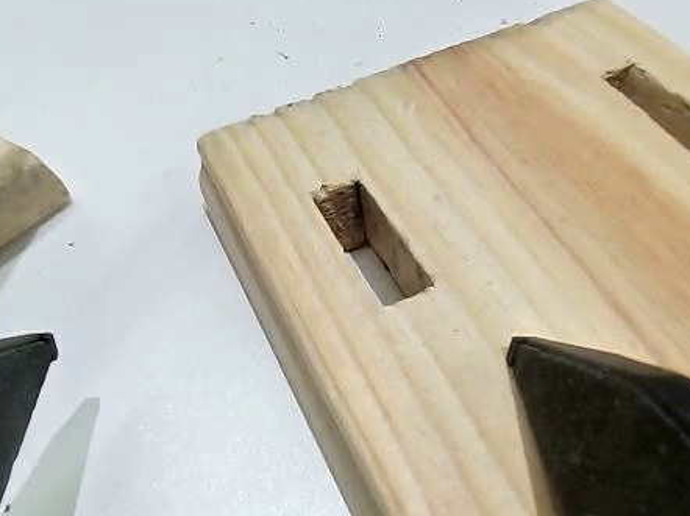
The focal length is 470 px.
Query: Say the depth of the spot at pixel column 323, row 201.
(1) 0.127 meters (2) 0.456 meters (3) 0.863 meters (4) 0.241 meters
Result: 1
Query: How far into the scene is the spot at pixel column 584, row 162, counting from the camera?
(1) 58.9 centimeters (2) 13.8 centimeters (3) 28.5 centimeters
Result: 2
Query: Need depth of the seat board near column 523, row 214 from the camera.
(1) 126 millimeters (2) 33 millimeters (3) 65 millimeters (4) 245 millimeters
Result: 1
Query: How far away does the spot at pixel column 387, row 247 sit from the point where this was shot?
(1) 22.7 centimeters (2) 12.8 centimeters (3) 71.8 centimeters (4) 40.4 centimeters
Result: 2
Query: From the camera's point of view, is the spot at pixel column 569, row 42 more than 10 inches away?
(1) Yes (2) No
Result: 2
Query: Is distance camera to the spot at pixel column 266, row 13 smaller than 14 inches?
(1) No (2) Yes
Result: 2
